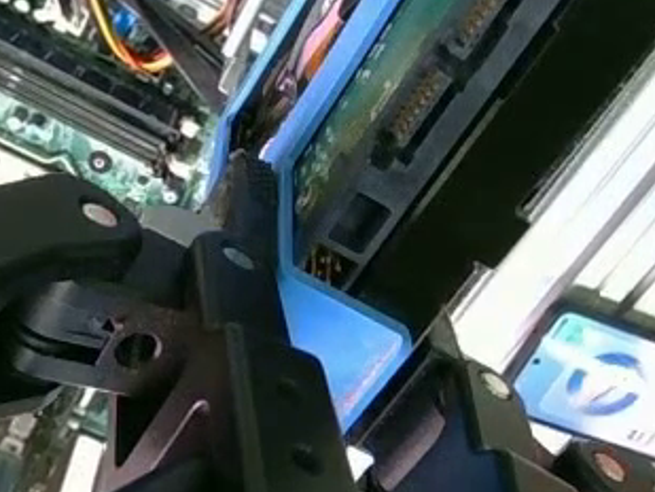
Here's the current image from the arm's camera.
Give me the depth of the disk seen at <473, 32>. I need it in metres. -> approx. 0.126 m
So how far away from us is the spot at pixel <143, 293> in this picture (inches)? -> approx. 4.4 in
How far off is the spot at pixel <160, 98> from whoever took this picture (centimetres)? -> approx. 39.2 cm
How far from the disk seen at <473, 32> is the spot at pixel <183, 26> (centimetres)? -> approx. 23.1 cm
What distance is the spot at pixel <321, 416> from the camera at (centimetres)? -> approx. 9.1 cm
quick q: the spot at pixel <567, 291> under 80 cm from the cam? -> yes
